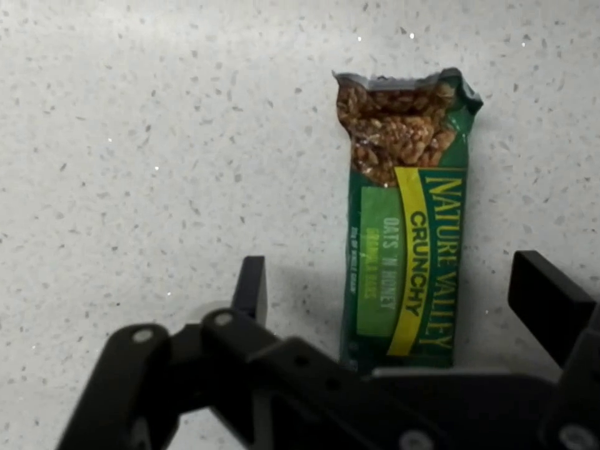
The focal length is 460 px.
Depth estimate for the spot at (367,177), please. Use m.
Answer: Looks like 0.163 metres.
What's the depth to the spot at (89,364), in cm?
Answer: Roughly 19.9 centimetres.
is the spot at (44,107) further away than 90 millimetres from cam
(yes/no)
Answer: yes
